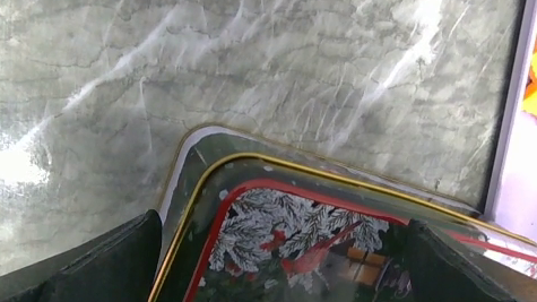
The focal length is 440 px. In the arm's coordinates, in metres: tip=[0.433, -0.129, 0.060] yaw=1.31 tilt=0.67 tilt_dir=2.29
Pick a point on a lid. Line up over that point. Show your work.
Lid: at (279, 239)
Where the gripper would land: (282, 226)
Gap right in the picture ≈ -0.007 m
Gap up in the picture ≈ 0.003 m
Picture right, in the arm's axes = (cos(yaw), sin(yaw)) = (cos(1.31), sin(1.31)) = (0.258, 0.966)
Picture up, in the arm's axes = (-sin(yaw), cos(yaw)) = (-0.966, 0.258)
Move = gap right × picture right + gap up × picture up = -0.007 × (0.258, 0.966) + 0.003 × (-0.966, 0.258) = (-0.005, -0.006) m
Target = tip + move = (0.433, -0.129) + (-0.005, -0.006) = (0.428, -0.135) m
Length of the move = √((-0.005)² + (-0.006)²) = 0.008 m
Already lined up (within 0.02 m)? 0.008 < 0.02, so yes
